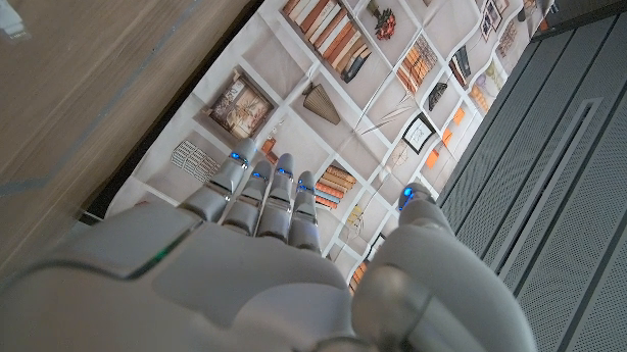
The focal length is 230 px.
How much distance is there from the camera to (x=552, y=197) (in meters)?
1.169

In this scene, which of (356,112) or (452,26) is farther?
(452,26)

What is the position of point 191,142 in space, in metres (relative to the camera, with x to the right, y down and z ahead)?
(-0.303, -0.077, 0.566)

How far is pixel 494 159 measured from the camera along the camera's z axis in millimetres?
1529

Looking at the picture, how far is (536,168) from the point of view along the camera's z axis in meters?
1.302

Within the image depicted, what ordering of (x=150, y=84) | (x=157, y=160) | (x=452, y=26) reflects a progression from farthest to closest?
1. (x=452, y=26)
2. (x=157, y=160)
3. (x=150, y=84)

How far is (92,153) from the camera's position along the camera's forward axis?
383 millimetres

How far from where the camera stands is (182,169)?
0.569 meters

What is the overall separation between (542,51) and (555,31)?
0.156m

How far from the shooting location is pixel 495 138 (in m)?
1.614

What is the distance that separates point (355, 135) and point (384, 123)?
0.112 metres

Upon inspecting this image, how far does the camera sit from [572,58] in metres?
1.524

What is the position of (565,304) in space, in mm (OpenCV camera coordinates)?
(1059, 502, 936)

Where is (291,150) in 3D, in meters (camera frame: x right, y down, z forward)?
(-0.064, -0.068, 0.660)

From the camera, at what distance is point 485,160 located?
5.181 feet

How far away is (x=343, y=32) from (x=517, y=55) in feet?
2.581

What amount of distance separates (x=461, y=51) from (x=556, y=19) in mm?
1639

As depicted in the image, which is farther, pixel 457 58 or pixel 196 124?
pixel 457 58

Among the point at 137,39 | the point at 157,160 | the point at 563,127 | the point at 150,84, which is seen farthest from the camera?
the point at 563,127

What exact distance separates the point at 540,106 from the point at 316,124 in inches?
67.61

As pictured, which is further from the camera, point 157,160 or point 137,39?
point 157,160

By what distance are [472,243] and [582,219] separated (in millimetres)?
458

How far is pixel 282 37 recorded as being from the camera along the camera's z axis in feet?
1.967
